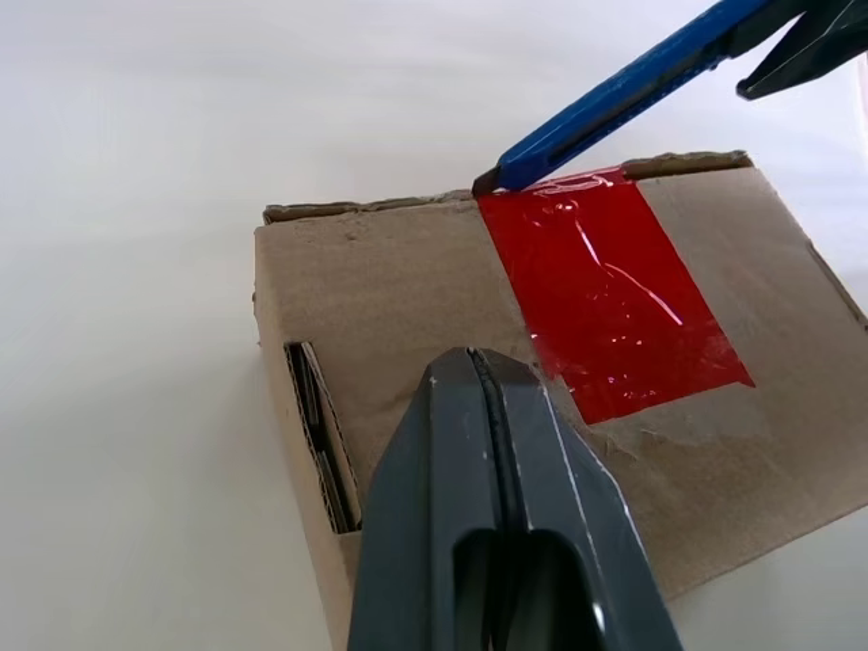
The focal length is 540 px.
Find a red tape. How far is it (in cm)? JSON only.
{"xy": [621, 324], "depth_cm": 12.1}
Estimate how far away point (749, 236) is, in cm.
14.5
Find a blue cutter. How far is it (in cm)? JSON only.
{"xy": [827, 34], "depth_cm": 12.6}
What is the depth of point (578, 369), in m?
0.113
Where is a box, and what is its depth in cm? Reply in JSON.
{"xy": [730, 427], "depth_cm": 11.4}
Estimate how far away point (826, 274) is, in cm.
14.2
